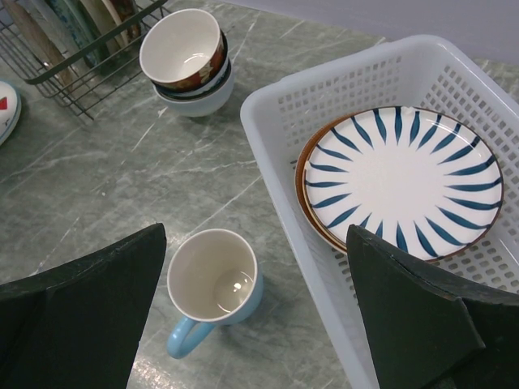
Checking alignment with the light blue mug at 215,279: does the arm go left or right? left
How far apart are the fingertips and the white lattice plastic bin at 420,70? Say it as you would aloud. thirty-six centimetres
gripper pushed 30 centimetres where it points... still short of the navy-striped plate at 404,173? no
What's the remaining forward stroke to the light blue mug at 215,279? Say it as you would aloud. seven centimetres
